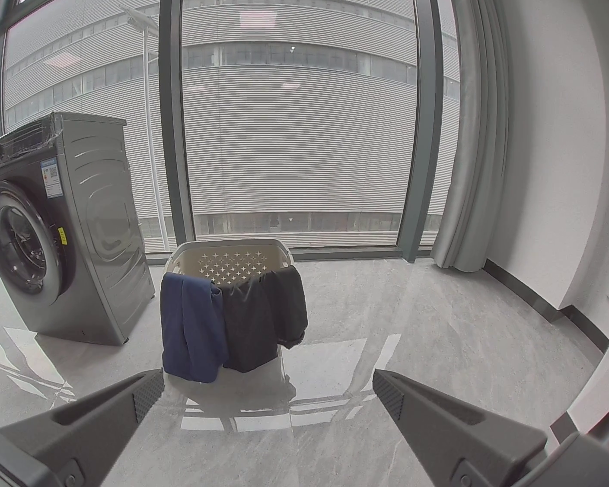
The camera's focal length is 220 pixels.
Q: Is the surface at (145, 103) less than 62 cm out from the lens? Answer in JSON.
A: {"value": false}
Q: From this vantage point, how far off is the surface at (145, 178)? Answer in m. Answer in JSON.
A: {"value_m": 1.059}
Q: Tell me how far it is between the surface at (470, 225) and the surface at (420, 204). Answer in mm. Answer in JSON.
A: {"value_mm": 346}
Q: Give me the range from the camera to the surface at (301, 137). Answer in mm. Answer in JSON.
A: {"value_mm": 1214}
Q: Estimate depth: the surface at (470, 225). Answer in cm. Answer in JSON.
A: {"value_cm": 129.1}
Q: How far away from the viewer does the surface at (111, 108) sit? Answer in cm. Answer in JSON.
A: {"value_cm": 84.9}
